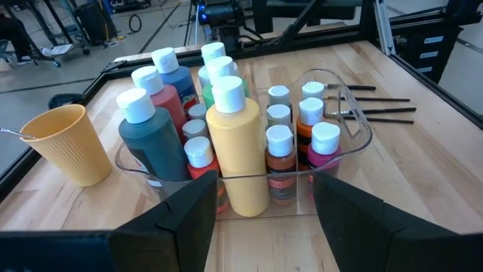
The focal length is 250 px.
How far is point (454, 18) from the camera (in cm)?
62.3
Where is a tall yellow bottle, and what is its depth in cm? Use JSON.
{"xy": [234, 121], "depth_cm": 20.6}
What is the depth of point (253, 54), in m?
0.664
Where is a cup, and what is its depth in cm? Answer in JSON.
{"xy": [66, 143], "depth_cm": 30.9}
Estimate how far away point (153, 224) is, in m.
0.061
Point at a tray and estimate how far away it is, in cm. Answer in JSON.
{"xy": [156, 186], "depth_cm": 24.1}
